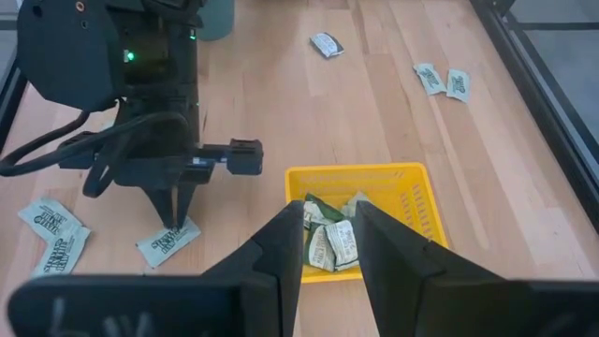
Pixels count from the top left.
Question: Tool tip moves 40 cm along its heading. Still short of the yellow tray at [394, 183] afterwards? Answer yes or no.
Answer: No.

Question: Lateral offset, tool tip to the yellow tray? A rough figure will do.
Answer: Right 10 cm.

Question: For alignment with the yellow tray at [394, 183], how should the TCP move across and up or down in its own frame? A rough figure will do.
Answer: Right 10 cm; down 9 cm.

